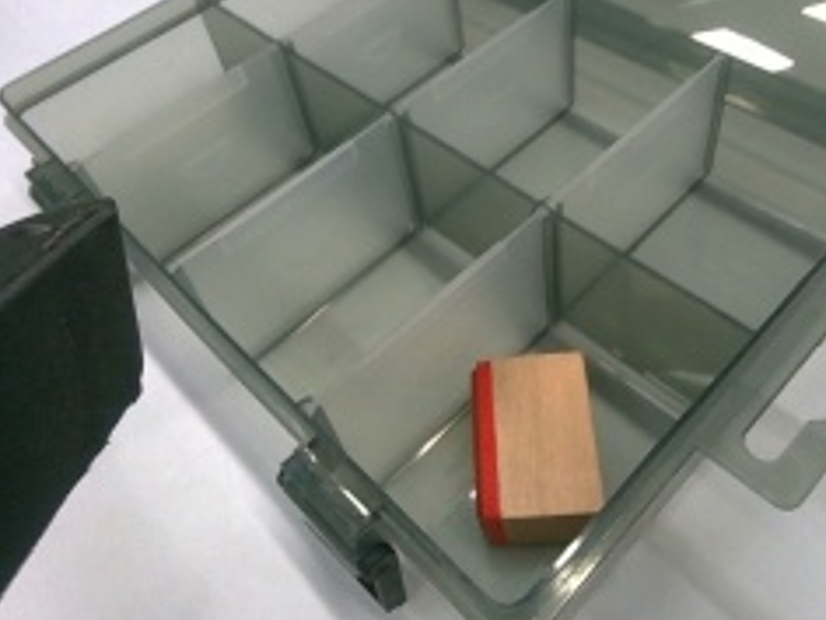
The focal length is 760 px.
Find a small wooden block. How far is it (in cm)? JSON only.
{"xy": [537, 478], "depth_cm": 14.5}
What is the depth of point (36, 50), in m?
0.299
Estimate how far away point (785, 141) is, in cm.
21.4
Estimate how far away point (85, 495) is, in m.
0.172
